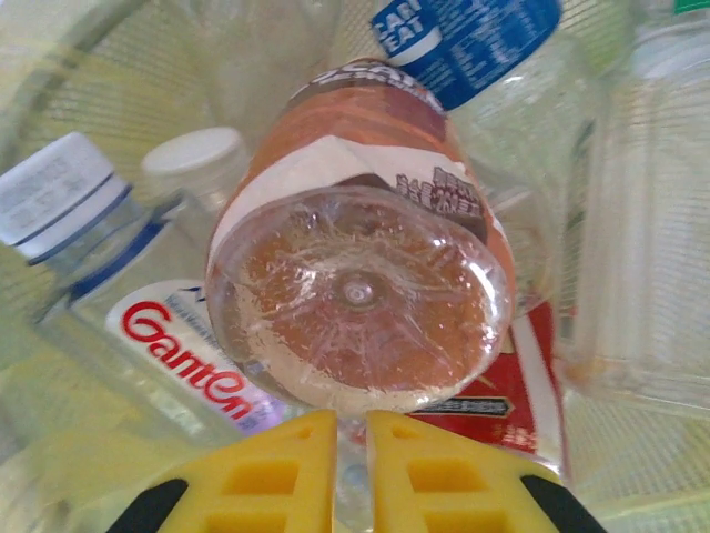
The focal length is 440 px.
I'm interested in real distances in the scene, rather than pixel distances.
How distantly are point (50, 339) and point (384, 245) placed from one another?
0.086 metres

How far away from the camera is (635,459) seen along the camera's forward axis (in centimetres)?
16.1

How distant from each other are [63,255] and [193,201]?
1.39 inches

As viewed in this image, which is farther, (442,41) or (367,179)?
(442,41)

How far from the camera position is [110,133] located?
6.04 inches

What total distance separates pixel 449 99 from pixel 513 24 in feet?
0.103

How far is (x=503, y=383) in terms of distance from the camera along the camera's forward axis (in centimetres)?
15.8

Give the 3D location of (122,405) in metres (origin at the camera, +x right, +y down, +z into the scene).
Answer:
(-0.056, 0.034, 0.106)

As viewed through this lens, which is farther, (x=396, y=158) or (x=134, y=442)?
(x=134, y=442)

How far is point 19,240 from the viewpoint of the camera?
0.104 meters

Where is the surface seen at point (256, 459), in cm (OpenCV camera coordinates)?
(-1.5, 3.1, 7.0)

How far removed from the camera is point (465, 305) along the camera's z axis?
0.267 ft

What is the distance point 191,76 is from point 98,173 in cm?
9.0

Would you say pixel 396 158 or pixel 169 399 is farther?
pixel 169 399

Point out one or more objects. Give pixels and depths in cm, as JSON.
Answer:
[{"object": "orange bottle", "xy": [365, 267], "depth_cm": 8.1}, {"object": "blue label", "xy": [465, 32], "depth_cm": 15.1}, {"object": "red label", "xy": [499, 388], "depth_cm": 15.7}]

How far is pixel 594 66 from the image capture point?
19.8 cm

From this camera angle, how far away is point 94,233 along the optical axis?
0.107 metres

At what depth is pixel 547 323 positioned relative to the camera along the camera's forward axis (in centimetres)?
17.2
